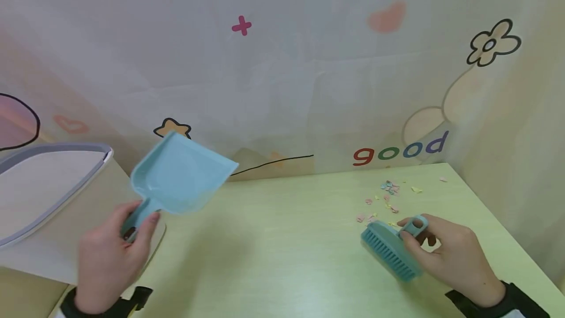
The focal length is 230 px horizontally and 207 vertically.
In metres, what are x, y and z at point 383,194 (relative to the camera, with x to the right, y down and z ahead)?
(0.283, 0.105, 0.608)

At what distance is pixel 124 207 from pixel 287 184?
41.8 centimetres

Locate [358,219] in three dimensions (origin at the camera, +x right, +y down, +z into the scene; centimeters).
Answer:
(19.9, 16.5, 56.0)

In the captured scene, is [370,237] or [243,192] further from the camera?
[243,192]

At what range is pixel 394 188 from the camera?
619mm

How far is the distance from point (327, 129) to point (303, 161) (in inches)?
5.04

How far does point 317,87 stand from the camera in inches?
19.54

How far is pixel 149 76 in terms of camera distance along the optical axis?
1.544ft

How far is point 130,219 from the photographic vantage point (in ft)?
1.088

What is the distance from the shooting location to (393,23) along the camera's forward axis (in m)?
0.426

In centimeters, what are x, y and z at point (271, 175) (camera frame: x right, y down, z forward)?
(-2.3, 5.1, 66.6)

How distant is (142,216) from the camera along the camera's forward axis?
337 millimetres

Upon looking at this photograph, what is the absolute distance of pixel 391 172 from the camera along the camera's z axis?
2.182 ft

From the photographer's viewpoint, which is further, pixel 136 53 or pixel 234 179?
pixel 234 179

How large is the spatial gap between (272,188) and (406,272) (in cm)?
37.3

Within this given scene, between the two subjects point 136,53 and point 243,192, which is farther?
point 243,192

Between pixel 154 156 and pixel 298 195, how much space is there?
385 millimetres

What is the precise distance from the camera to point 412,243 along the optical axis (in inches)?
13.62

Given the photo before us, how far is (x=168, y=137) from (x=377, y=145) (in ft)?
1.672

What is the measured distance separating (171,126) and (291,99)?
0.948 ft

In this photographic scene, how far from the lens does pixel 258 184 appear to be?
26.23 inches
